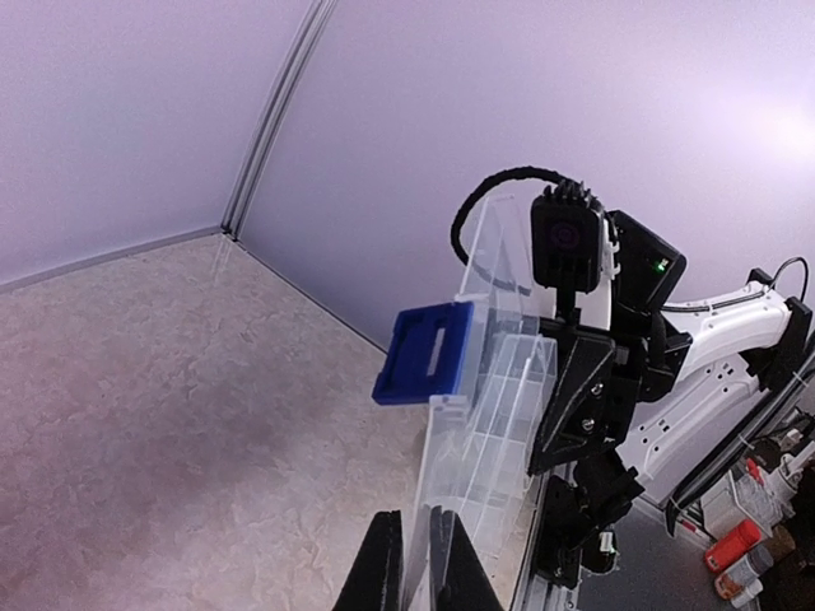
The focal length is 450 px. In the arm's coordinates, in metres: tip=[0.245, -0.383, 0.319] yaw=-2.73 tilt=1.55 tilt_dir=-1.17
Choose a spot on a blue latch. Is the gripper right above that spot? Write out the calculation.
Blue latch: at (428, 343)
Going straight down, the gripper lands at: (414, 528)
Error right in the picture: about -0.013 m, ignoring height (the point only appears right of the landing spot because of the viewpoint)
Error up in the picture: about 0.022 m
Picture right, in the arm's axes = (cos(yaw), sin(yaw)) = (cos(-2.73), sin(-2.73)) = (-0.916, -0.400)
Picture up, in the arm's axes = (-sin(yaw), cos(yaw)) = (0.400, -0.916)
Move = error right * picture right + error up * picture up = -0.013 * (-0.916, -0.400) + 0.022 * (0.400, -0.916) = (0.021, -0.015) m
New position = tip + move = (0.245, -0.383) + (0.021, -0.015) = (0.266, -0.398) m
Length of the move = sqrt(0.021^2 + (-0.015)^2) = 0.026 m
Lined up (within 0.02 m)? 0.026 >= 0.02, so no
